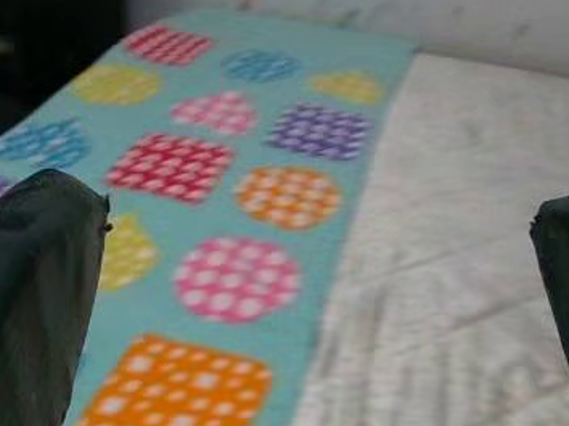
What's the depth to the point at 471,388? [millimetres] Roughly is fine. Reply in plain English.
Seen from the camera, the point at 471,388 lies at a depth of 577 millimeters.

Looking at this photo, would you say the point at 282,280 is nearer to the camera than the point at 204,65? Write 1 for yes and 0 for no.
1

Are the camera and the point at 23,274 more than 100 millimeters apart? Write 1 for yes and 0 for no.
0

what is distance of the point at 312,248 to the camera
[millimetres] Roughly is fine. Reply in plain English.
Relative to the camera, the point at 312,248 sits at a depth of 714 millimeters.

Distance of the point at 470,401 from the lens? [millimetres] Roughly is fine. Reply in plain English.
The z-distance from the camera to the point at 470,401 is 565 millimeters.

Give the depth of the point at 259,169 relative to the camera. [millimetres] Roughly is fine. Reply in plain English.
In camera coordinates, the point at 259,169 has a depth of 831 millimeters.

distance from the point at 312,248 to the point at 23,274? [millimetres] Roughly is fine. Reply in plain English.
The point at 312,248 and the point at 23,274 are 649 millimeters apart.

